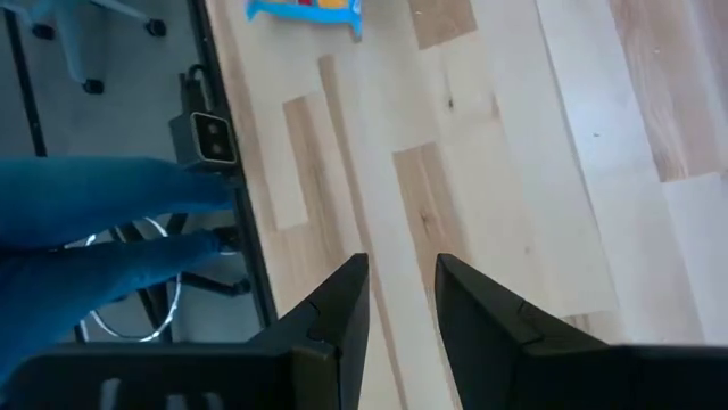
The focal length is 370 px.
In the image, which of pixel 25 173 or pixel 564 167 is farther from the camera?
pixel 25 173

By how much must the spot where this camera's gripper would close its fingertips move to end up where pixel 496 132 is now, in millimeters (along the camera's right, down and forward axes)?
(87, -76, 173)

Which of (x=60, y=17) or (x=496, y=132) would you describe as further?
(x=60, y=17)

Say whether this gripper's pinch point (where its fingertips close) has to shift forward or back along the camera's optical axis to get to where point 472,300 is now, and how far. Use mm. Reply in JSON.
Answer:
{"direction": "back", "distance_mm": 35}

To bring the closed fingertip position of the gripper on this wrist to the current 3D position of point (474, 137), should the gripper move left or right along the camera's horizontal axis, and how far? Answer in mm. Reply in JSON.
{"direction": "right", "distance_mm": 72}

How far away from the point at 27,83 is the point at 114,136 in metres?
0.567

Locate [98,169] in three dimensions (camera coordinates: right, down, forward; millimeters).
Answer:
(-542, -76, 727)

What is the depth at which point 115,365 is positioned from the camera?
0.111 feet

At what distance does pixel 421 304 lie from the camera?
305mm

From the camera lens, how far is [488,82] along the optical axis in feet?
0.927

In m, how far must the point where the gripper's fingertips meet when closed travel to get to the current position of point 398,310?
0.213

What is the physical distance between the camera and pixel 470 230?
0.290 m

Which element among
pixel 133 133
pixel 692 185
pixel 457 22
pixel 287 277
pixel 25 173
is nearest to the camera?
pixel 692 185

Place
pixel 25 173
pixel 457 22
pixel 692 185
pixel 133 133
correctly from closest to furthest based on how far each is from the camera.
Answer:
pixel 692 185 < pixel 457 22 < pixel 25 173 < pixel 133 133

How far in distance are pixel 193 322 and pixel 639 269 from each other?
1433 millimetres

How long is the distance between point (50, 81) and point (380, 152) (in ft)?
6.310

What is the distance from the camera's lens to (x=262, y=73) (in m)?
0.341

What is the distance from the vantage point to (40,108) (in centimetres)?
158.3

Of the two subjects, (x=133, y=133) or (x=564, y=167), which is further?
(x=133, y=133)

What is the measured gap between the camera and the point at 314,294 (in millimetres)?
77

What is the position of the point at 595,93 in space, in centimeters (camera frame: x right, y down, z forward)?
(16.2, -8.1, 26.1)

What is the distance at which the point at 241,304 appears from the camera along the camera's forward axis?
129.0 centimetres

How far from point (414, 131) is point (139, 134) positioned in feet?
4.826

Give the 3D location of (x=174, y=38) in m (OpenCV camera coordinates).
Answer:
(-0.721, -0.626, 1.348)

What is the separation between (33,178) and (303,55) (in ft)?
1.988

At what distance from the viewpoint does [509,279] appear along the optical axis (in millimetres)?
282

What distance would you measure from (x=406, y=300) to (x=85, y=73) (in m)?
1.769
